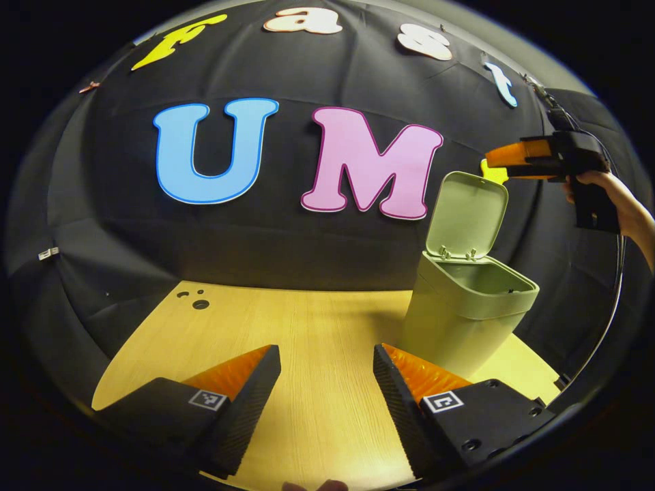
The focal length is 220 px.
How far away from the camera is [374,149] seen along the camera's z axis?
19.51 inches

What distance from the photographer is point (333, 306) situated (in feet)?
2.013

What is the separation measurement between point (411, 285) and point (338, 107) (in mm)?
640

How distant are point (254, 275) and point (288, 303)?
0.140m

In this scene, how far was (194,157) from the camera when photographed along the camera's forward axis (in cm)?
42.4

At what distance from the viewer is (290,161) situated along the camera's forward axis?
0.483m

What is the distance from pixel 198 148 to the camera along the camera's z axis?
0.417 meters

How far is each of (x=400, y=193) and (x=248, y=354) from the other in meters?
0.550

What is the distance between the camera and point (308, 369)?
376mm

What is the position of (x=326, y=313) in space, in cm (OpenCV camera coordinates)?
(-0.3, 21.3, 57.8)

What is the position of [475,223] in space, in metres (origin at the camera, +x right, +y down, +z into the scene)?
(0.321, -0.058, 0.396)

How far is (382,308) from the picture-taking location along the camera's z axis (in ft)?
2.033

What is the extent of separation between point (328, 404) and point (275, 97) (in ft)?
2.453

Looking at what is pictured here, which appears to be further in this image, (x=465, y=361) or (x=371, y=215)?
(x=371, y=215)

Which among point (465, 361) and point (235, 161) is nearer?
point (465, 361)

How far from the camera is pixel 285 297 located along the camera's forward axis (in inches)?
24.90

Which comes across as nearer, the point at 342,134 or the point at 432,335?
the point at 432,335
